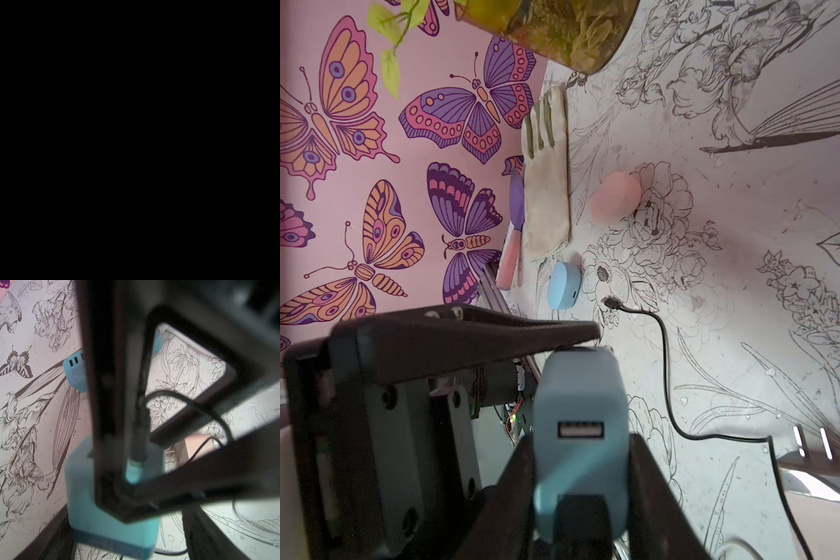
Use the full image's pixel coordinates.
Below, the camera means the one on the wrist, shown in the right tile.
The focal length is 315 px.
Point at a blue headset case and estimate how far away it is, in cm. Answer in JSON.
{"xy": [565, 286], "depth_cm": 38.2}
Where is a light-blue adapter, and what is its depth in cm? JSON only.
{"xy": [578, 398], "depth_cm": 8.4}
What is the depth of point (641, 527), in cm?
7.2
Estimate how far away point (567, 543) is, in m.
0.069
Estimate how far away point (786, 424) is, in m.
0.194
